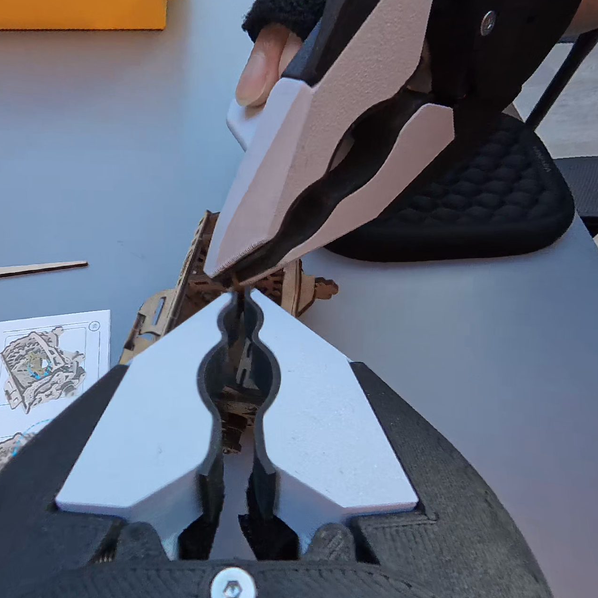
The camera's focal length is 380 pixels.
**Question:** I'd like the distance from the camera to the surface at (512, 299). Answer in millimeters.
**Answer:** 259mm

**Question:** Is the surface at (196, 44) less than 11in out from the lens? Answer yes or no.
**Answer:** no

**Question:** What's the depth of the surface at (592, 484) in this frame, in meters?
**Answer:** 0.207m

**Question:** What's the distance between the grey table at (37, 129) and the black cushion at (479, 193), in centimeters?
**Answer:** 32.0cm

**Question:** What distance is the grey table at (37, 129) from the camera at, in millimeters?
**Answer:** 274mm

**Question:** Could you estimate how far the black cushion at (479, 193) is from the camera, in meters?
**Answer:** 0.275m

